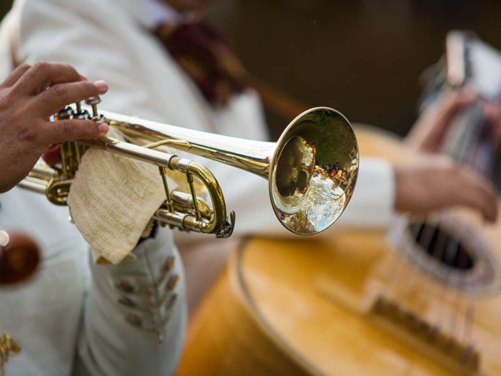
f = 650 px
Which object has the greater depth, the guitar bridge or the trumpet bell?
Probably the guitar bridge.
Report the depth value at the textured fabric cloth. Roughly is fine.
Roughly 617 mm from the viewpoint.
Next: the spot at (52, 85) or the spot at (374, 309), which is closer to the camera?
Closer: the spot at (52, 85)
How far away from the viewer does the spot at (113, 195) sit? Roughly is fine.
I'd estimate 618 mm.
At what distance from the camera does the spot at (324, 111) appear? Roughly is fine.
The camera is 595 mm from the spot at (324, 111).
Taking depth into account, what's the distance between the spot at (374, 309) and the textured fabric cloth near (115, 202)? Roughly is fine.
About 504 mm, straight-line.
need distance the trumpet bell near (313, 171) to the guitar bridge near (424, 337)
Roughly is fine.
About 446 mm apart.
